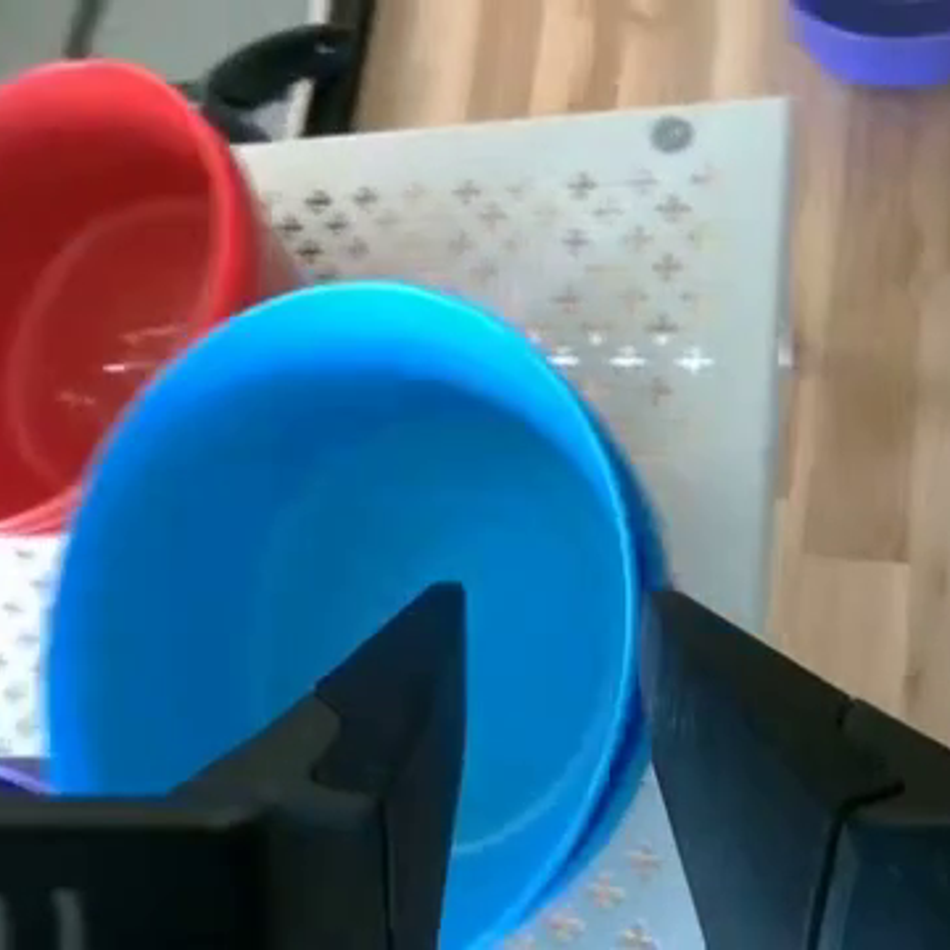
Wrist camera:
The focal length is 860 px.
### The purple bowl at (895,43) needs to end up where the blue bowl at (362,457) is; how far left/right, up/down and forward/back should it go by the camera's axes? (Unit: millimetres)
left: 177 millimetres; down: 156 millimetres; back: 126 millimetres

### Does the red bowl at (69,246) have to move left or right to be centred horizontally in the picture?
right

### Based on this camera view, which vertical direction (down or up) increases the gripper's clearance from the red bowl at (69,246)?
down

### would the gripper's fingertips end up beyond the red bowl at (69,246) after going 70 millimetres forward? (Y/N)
N

